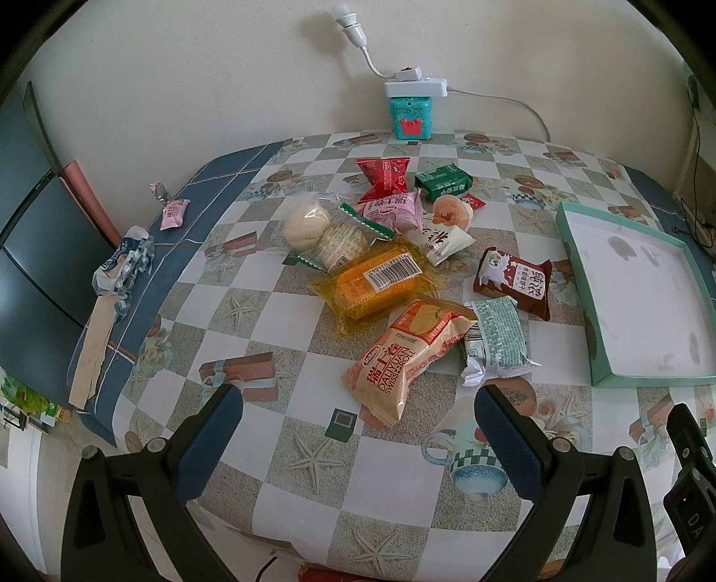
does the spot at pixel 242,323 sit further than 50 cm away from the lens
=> No
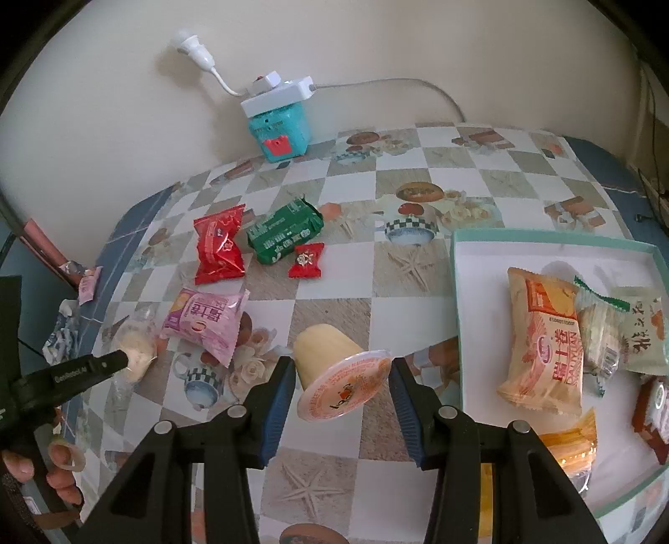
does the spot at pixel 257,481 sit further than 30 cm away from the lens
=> No
